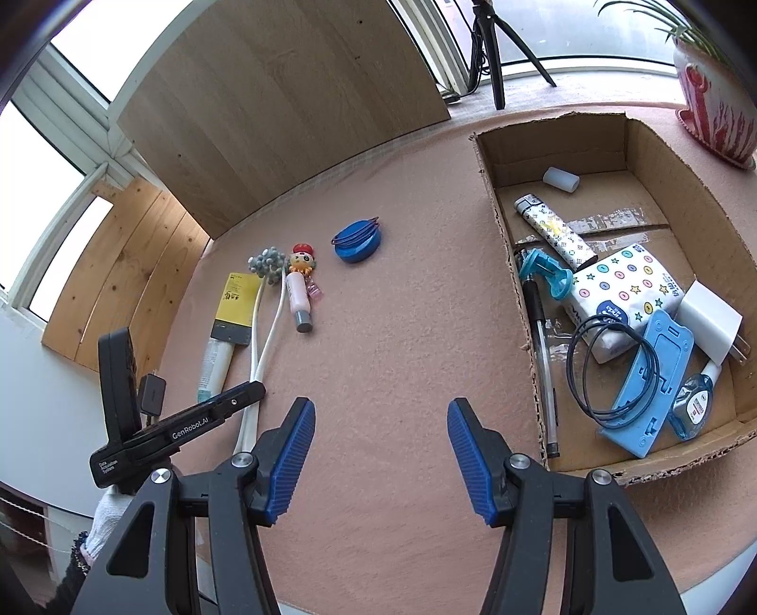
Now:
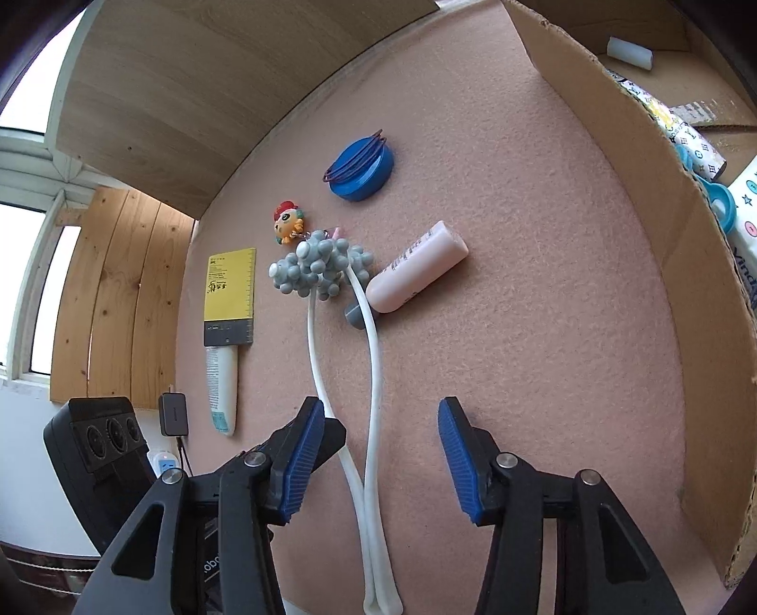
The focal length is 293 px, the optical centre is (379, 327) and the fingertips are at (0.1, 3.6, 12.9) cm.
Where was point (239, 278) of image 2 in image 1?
[249, 295]
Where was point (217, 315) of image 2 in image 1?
[226, 317]
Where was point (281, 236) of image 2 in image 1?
[298, 269]
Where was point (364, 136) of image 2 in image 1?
[365, 219]
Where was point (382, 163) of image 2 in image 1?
[372, 241]
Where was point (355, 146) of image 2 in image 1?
[358, 224]
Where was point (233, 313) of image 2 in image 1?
[239, 320]
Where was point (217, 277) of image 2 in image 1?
[233, 289]
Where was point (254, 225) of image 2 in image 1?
[268, 260]
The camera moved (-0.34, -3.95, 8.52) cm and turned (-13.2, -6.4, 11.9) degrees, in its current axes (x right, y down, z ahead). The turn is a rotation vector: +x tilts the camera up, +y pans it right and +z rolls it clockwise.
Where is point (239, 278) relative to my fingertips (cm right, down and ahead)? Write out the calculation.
In image 1: (249, 295)
Lens distortion: small
Corrected for the turn = (249, 295) rotated by (13.2, 6.4, -11.9) degrees = (271, 252)
Parallax in x = 271 - 239 = 32 px
Pixels from centre = 271 - 379 = -108 px
Depth = (focal length * move right - pixels from centre * move ahead) / parallax = (293 * (-0.34) - (-108) * 8.52) / 32 = (-99.62 - (-920.16)) / 32 = 820.54 / 32 = 25.6 cm
Right of the camera ≈ -13.4 cm
Down from the camera ≈ -4.7 cm
From the fingertips = (right, down, depth) - fingertips = (-13.4, -4.7, 25.6) - (0.1, 3.6, 12.9) = (-13.5, -8.3, 12.7) cm
Between the fingers? no
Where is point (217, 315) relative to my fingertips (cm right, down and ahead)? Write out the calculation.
In image 1: (226, 317)
Lens distortion: noticeable, but triangulation still works here
Corrected for the turn = (226, 317) rotated by (13.2, 6.4, -11.9) degrees = (257, 279)
Parallax in x = 257 - 217 = 40 px
Pixels from centre = 257 - 379 = -122 px
Depth = (focal length * move right - pixels from centre * move ahead) / parallax = (293 * (-0.34) - (-122) * 8.52) / 40 = (-99.62 - (-1039.44)) / 40 = 939.82 / 40 = 23.5 cm
Right of the camera ≈ -14.5 cm
Down from the camera ≈ -1.1 cm
From the fingertips = (right, down, depth) - fingertips = (-14.5, -1.1, 23.5) - (0.1, 3.6, 12.9) = (-14.6, -4.7, 10.6) cm
Between the fingers? no
